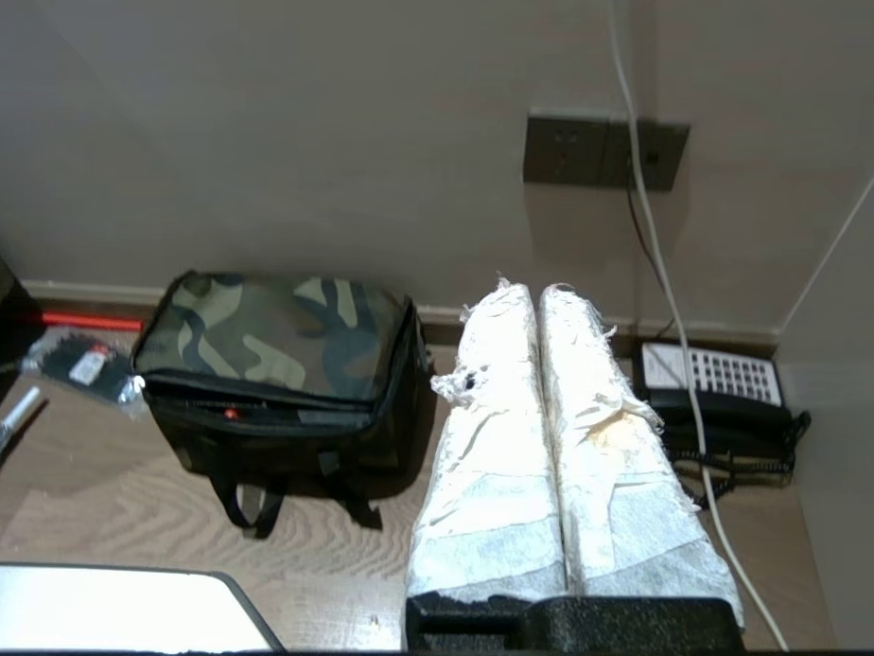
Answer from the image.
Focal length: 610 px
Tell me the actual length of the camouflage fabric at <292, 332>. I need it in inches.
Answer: Roughly 11.9 in at its longest.
